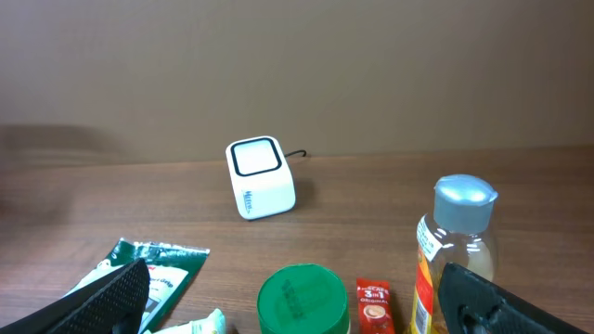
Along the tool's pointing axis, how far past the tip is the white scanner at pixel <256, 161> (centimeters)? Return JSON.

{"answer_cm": 35.6}

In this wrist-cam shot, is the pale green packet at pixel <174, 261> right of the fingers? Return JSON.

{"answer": false}

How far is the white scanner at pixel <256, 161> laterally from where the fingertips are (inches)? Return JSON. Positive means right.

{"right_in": -2.4}

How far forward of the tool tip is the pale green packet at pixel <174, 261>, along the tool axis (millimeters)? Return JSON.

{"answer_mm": 225}

